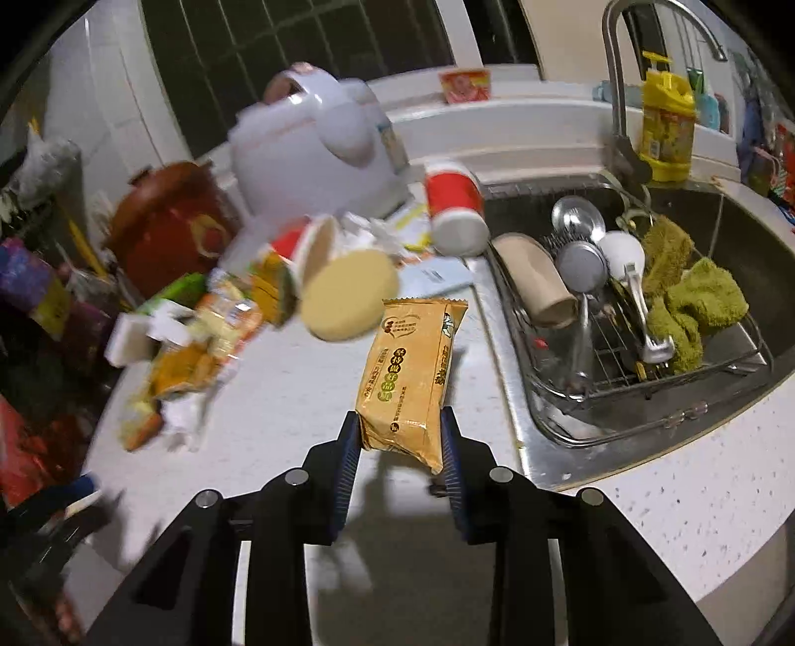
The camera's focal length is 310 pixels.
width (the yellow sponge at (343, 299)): 87 mm
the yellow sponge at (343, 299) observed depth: 239 mm
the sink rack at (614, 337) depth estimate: 260 mm
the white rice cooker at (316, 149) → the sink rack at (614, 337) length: 355 mm
